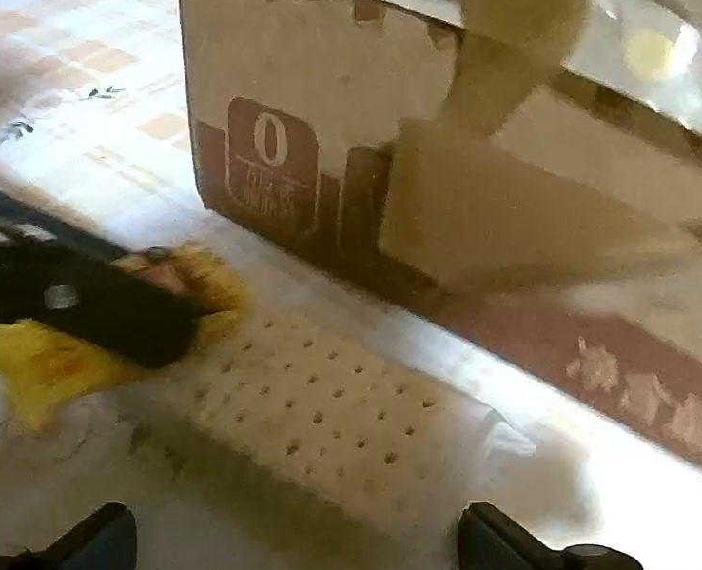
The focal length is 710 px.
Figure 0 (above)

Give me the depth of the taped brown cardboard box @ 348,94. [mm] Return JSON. {"answer_mm": 183}
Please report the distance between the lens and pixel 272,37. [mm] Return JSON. {"answer_mm": 188}
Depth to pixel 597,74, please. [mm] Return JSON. {"answer_mm": 135}
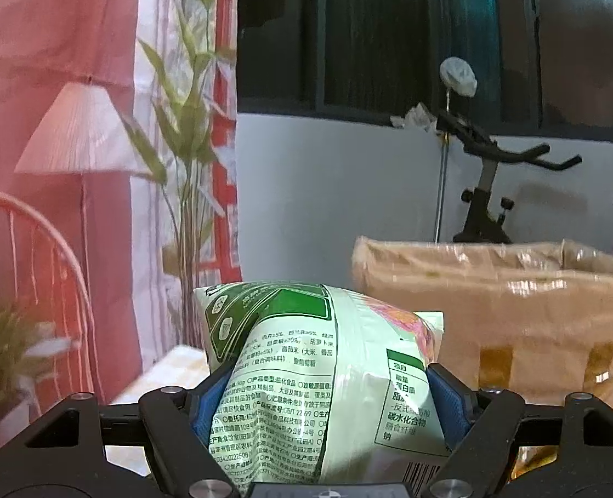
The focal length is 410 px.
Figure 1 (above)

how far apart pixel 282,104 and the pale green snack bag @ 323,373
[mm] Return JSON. {"answer_mm": 1413}
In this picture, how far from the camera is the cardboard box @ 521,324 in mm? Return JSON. {"answer_mm": 288}
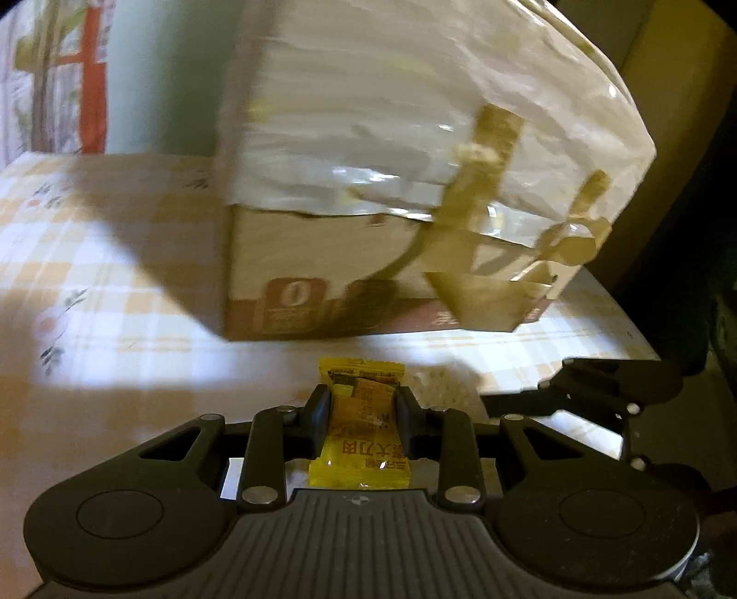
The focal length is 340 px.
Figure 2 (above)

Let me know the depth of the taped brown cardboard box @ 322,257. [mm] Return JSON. {"answer_mm": 166}
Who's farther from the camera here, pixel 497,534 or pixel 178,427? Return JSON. {"answer": "pixel 178,427"}
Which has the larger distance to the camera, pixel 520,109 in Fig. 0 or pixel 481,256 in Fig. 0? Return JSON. {"answer": "pixel 481,256 in Fig. 0"}
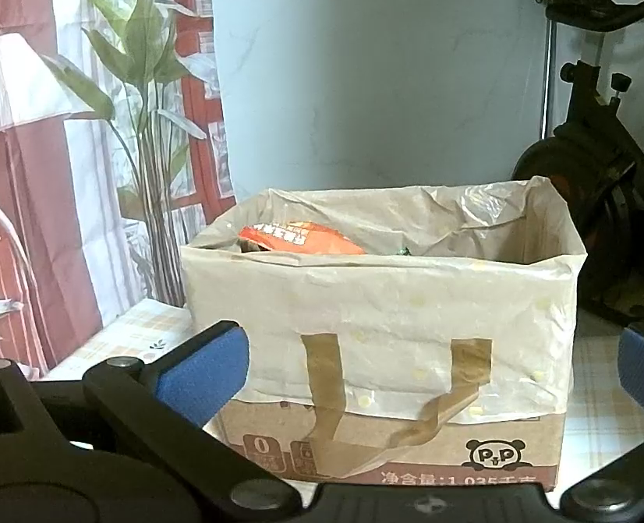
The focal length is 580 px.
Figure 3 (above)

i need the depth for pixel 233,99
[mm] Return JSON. {"answer_mm": 1341}
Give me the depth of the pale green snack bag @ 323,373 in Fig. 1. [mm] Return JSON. {"answer_mm": 110}
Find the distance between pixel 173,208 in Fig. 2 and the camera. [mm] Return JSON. {"answer_mm": 264}
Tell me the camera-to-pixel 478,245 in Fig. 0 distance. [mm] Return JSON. {"answer_mm": 173}
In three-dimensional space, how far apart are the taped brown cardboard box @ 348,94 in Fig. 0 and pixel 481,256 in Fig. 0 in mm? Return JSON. {"answer_mm": 55}
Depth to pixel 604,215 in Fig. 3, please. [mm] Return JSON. {"answer_mm": 1373}
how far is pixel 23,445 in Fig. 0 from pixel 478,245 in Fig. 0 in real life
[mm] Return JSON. {"answer_mm": 131}
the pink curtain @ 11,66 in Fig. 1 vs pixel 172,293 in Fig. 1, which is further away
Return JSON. {"answer": "pixel 172,293 in Fig. 1"}
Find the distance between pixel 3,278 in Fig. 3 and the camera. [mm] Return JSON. {"answer_mm": 682}
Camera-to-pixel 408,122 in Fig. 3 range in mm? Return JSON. {"answer_mm": 1570}
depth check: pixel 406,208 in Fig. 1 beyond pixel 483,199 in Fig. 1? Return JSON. {"answer": true}
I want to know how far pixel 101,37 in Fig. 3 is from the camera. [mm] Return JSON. {"answer_mm": 778}
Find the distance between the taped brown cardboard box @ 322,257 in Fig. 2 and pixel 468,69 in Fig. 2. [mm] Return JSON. {"answer_mm": 111}
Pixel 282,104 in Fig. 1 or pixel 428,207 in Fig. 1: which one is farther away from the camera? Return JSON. {"answer": "pixel 428,207 in Fig. 1"}
